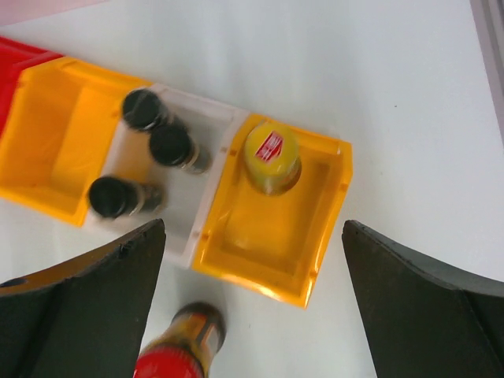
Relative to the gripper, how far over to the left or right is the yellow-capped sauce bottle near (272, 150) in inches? 0.4 inches right
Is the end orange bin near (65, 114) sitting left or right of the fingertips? left
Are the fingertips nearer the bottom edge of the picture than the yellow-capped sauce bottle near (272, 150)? yes
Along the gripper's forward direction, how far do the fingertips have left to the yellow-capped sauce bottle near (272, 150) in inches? 2.2 inches
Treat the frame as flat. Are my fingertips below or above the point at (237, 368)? above
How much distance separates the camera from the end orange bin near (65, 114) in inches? 15.4 inches
